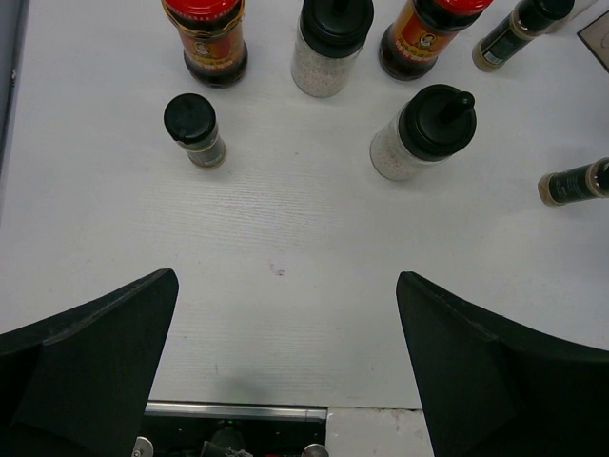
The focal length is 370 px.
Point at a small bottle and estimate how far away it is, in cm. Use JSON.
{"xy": [434, 126], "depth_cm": 30.4}
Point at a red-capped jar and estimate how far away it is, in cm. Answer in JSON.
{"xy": [207, 24], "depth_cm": 28.1}
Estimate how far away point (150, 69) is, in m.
0.392
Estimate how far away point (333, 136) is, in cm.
40.8
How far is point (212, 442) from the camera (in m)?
0.296
